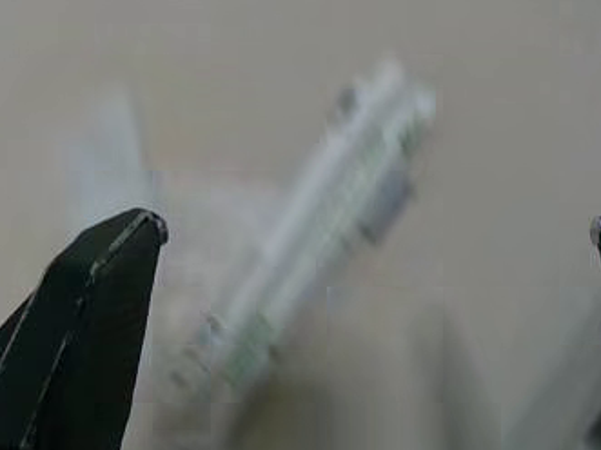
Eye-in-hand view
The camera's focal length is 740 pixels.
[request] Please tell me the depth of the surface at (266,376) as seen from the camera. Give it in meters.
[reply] 0.225 m
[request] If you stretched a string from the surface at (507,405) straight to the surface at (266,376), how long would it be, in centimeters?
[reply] 7.1 cm
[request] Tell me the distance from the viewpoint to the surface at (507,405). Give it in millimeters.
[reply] 222 mm
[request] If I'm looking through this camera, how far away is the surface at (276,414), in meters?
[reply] 0.221 m
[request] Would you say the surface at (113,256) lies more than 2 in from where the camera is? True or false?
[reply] True
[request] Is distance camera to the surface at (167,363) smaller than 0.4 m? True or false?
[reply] True
